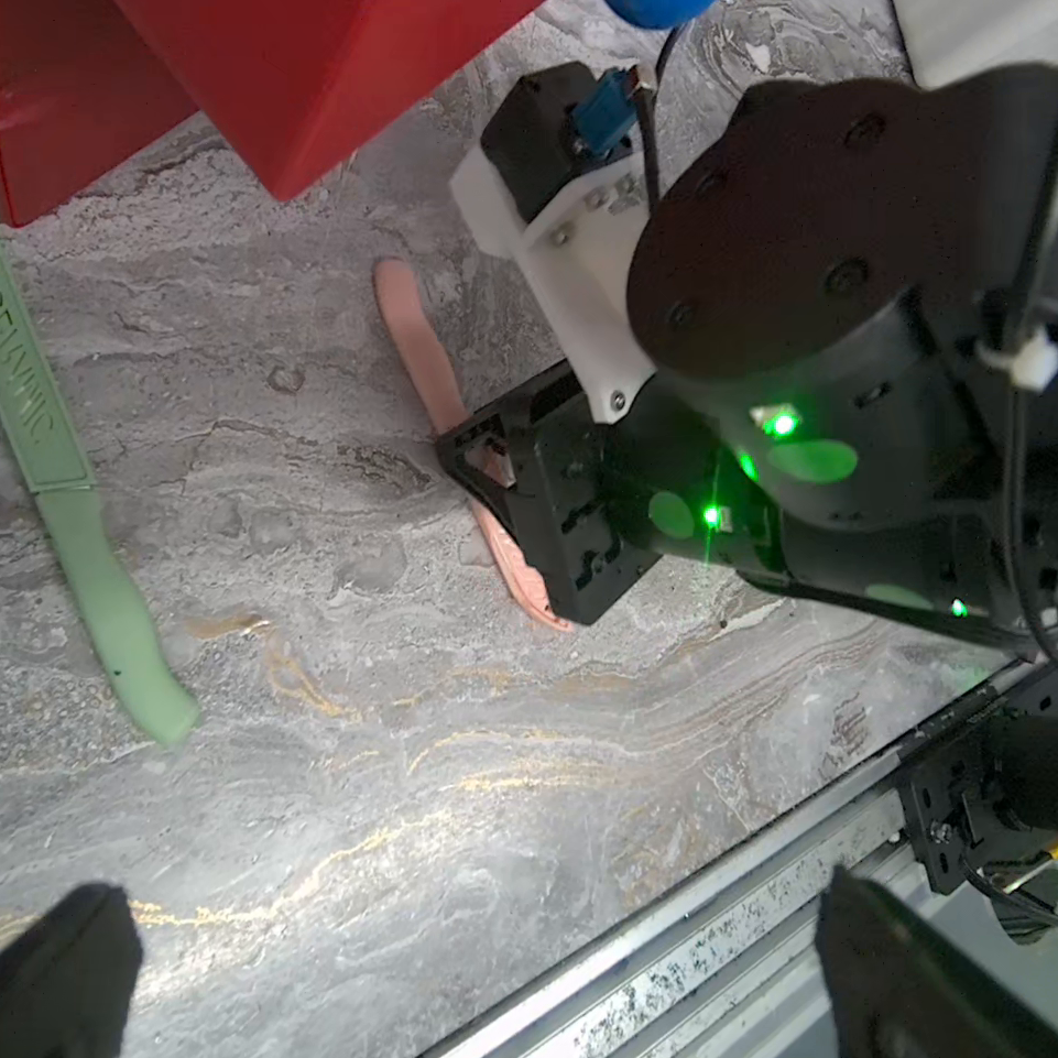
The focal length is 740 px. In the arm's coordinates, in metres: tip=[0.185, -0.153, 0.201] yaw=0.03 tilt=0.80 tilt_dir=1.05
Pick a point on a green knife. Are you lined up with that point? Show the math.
Green knife: pixel (157, 701)
Where the gripper would land, going straight down: (221, 760)
Error right in the picture ≈ -0.023 m
Error up in the picture ≈ 0.021 m
Picture right, in the arm's axes = (cos(yaw), sin(yaw)) = (cos(0.03), sin(0.03)) = (1.000, 0.030)
Picture up, in the arm's axes = (-sin(yaw), cos(yaw)) = (-0.030, 1.000)
Move = error right · picture right + error up · picture up = -0.023 · (1.000, 0.030) + 0.021 · (-0.030, 1.000) = (-0.024, 0.020) m
New position = tip + move = (0.185, -0.153) + (-0.024, 0.020) = (0.161, -0.133) m
Length of the move = √((-0.024)² + 0.020²) = 0.031 m
Lined up (within 0.02 m)? 0.031 ≥ 0.02, so no
